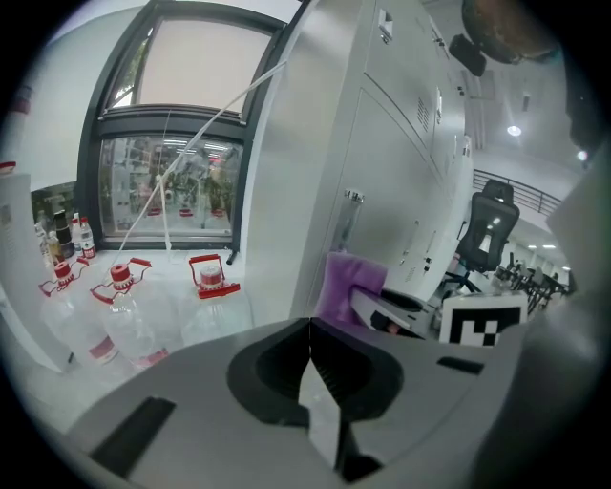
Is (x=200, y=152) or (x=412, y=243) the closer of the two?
(x=412, y=243)

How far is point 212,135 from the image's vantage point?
535mm

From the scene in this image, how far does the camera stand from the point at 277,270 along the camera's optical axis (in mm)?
257

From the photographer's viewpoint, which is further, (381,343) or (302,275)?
(302,275)

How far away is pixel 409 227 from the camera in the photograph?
33.3 centimetres

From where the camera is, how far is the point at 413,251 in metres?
0.428

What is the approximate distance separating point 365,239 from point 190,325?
0.504 metres

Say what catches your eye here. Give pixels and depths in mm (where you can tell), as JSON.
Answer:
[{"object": "window", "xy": [172, 143]}, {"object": "purple cloth", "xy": [348, 287], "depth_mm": 188}]

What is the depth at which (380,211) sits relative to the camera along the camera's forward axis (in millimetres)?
238

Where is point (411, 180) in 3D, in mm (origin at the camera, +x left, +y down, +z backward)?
(-229, -145, -262)

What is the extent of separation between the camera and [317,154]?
15.9 cm

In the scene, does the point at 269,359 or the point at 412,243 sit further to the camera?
the point at 412,243

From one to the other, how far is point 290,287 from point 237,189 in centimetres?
67.1

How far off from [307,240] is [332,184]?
2.99 inches

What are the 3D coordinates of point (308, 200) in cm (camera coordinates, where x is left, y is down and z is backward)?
(-0.1, -5.8, -17.5)

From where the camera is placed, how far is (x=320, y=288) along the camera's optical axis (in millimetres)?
231

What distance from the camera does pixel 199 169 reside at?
0.630 meters

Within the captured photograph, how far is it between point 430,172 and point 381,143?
25.8cm
